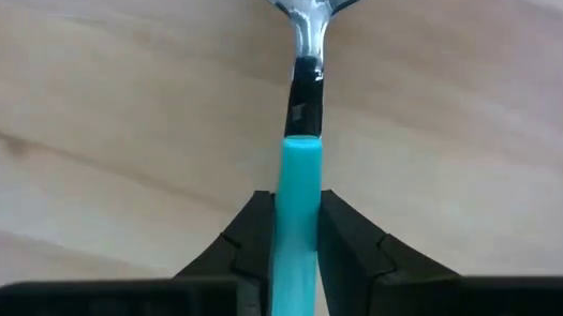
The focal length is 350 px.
depth at the teal-handled spoon at (x=299, y=178) - 0.092 meters
the surface at (x=476, y=189) compared to the surface at (x=148, y=13), nearer - the surface at (x=148, y=13)
depth reading for the surface at (x=243, y=27) - 0.098 meters
